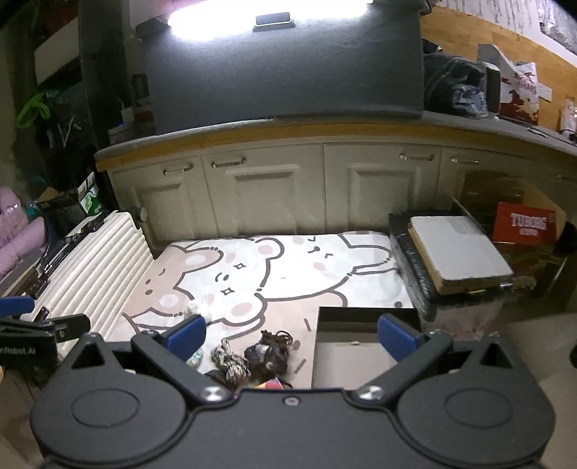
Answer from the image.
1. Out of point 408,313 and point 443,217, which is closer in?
point 408,313
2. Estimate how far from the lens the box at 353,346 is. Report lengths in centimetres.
approx. 49.7 centimeters
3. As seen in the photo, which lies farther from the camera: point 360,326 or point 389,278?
point 389,278
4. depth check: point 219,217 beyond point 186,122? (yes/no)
yes
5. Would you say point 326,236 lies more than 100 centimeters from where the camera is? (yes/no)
no
